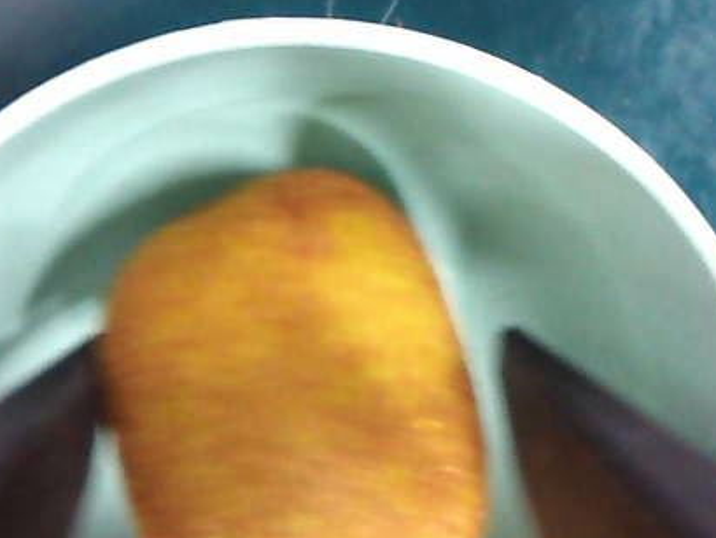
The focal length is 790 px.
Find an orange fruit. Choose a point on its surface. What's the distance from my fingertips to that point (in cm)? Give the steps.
Where the fingertips would meet: at (311, 353), depth ≈ 12.3 cm
Orange fruit: at (294, 416), depth ≈ 10.1 cm
Forward = object depth − fingertip depth = 10.1 − 12.3 = -2.2 cm
Right of the fingertips ≈ -0.2 cm
Down from the fingertips ≈ 0.3 cm
Straight-line distance = √(forward² + right² + down²) = √((-2.2)² + (-0.2)² + 0.3²) = 2.2 cm
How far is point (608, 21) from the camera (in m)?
0.153
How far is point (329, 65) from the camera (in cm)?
11.2
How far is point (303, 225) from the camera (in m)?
0.112
